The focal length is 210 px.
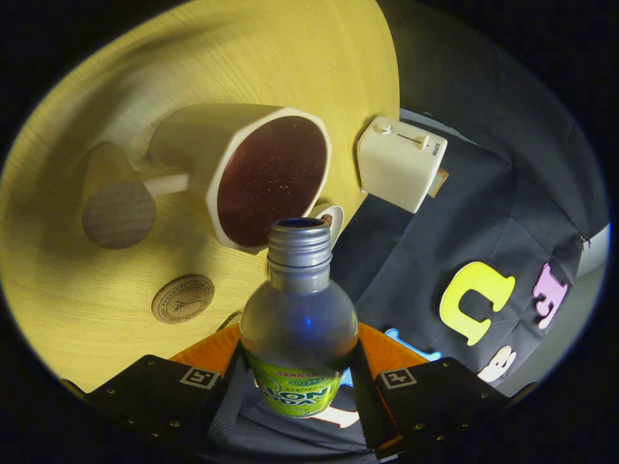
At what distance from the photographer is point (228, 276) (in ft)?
0.902

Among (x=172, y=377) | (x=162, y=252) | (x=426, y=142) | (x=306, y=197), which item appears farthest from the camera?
(x=426, y=142)

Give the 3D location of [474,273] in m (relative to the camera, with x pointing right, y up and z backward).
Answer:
(0.604, -0.164, -0.581)

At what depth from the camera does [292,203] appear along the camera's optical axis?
137 mm

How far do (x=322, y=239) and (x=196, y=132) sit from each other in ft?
0.261

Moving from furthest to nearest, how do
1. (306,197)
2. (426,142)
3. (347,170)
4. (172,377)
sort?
1. (347,170)
2. (426,142)
3. (306,197)
4. (172,377)

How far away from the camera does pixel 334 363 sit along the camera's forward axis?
8.7 centimetres

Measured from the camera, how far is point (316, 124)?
92 millimetres

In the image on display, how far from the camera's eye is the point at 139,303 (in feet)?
0.506

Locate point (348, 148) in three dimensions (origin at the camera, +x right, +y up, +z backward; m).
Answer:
(0.076, 0.185, -0.375)

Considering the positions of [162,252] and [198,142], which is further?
[162,252]

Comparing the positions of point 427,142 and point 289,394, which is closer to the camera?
point 289,394

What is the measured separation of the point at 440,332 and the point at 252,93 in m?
0.848

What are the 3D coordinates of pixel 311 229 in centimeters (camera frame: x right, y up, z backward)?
(0.1, 0.1, -8.7)

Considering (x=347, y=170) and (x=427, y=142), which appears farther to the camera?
(x=347, y=170)

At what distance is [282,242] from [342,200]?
0.430m

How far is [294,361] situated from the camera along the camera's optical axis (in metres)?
0.082

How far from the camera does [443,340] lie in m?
0.540

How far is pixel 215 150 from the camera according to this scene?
0.066m

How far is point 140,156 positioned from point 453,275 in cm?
83.0

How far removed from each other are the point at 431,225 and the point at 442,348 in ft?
1.698

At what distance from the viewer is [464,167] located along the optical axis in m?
0.685

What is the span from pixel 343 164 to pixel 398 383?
405 millimetres
